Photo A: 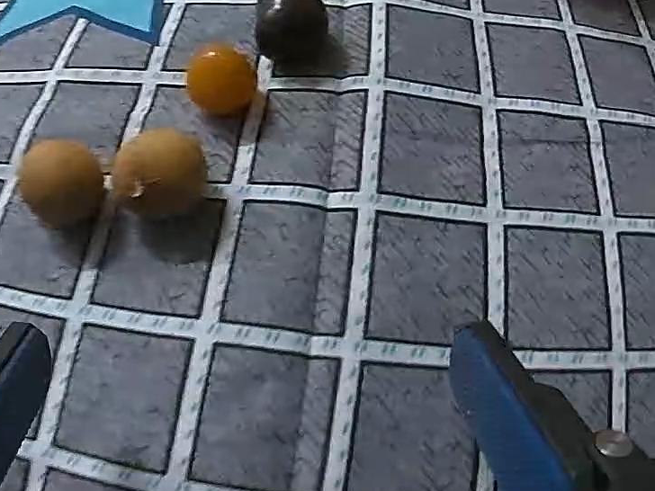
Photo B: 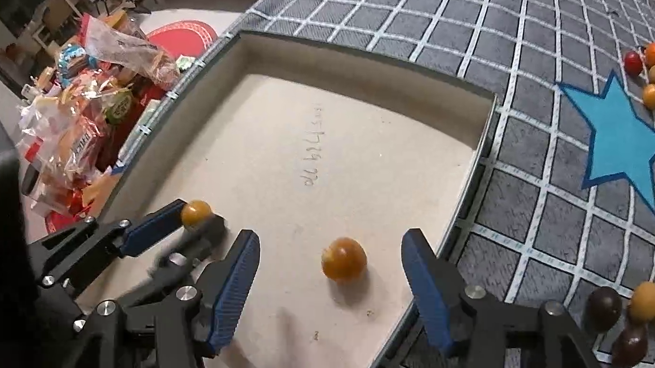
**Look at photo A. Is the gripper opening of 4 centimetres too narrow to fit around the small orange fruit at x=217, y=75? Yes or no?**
no

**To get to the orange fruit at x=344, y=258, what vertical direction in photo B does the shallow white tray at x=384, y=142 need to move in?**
down

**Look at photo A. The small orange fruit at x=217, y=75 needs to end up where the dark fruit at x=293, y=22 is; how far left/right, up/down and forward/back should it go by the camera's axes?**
right: 2.4 centimetres / up: 1.9 centimetres / forward: 0.8 centimetres

